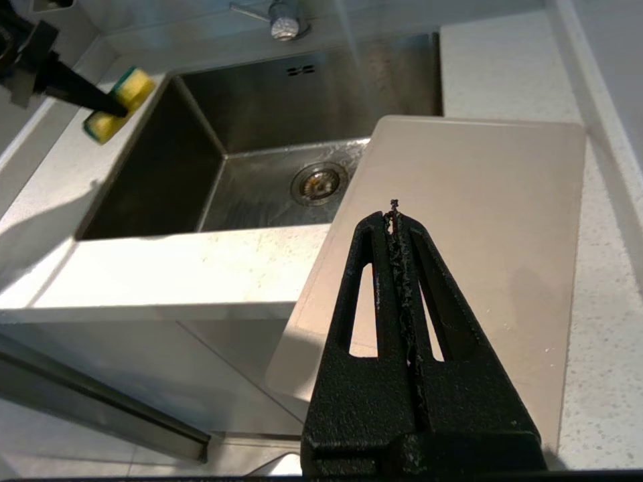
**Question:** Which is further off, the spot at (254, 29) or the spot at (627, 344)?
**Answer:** the spot at (254, 29)

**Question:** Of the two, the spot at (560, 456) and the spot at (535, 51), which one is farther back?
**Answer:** the spot at (535, 51)

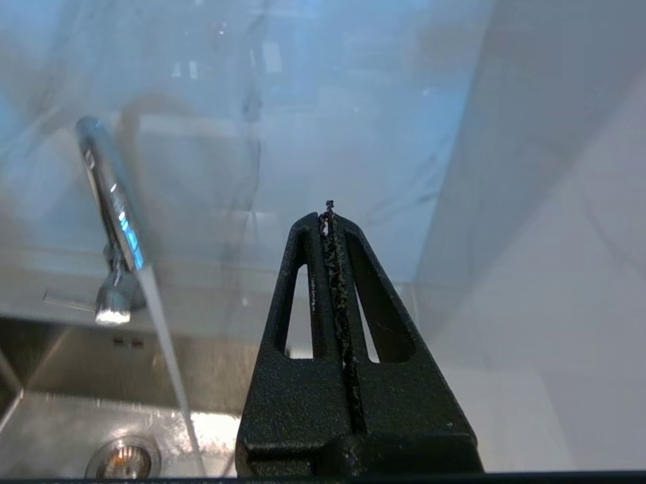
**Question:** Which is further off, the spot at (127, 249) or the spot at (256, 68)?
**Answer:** the spot at (127, 249)

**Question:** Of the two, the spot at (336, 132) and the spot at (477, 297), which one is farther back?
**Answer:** the spot at (336, 132)

